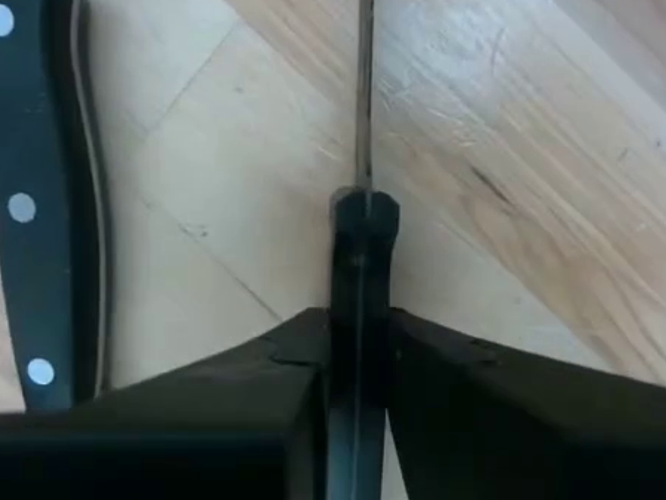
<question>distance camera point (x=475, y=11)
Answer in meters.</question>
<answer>around 0.085 m</answer>
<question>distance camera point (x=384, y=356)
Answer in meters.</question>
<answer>around 0.093 m</answer>
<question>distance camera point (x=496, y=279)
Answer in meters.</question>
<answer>around 0.095 m</answer>
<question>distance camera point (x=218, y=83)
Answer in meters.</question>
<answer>around 0.090 m</answer>
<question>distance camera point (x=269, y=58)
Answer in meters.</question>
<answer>around 0.089 m</answer>
